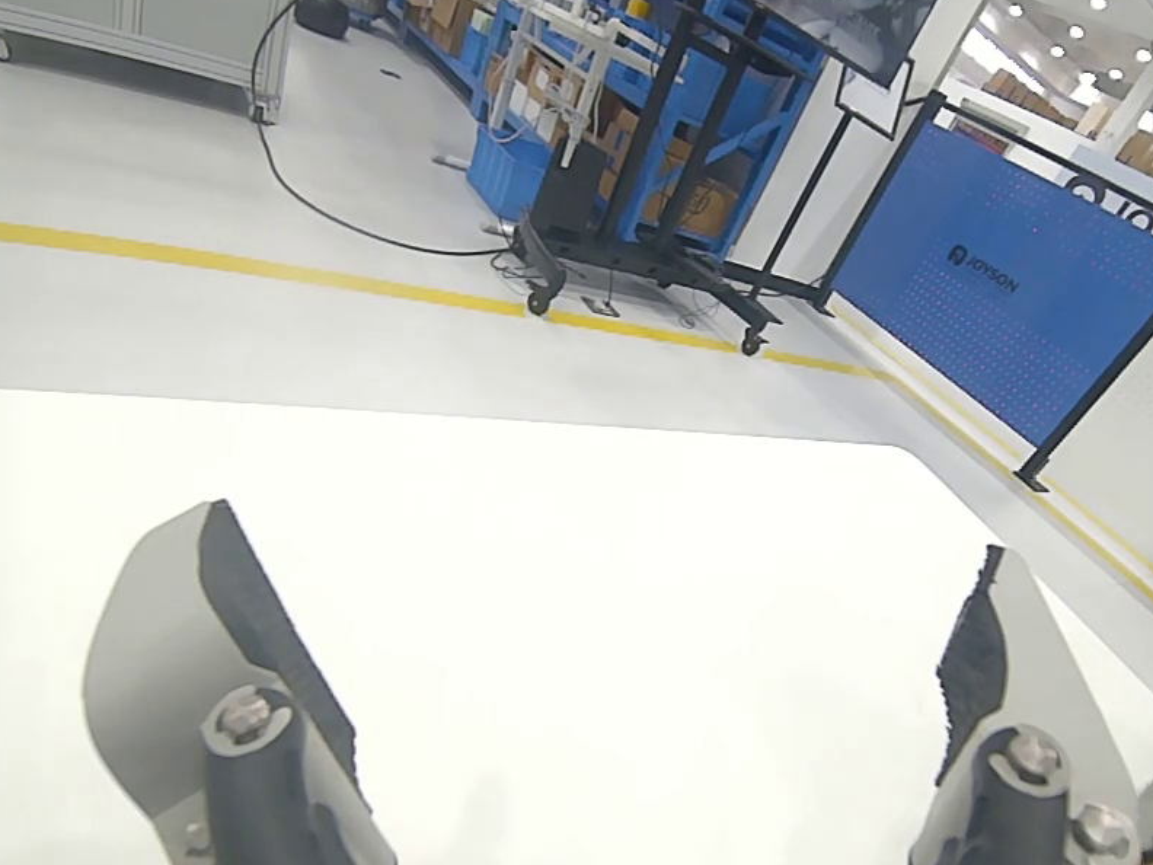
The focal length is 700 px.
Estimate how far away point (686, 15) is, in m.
2.15
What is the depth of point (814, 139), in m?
3.20
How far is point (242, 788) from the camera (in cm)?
7.6
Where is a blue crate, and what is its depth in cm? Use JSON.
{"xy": [504, 171], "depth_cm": 278.3}
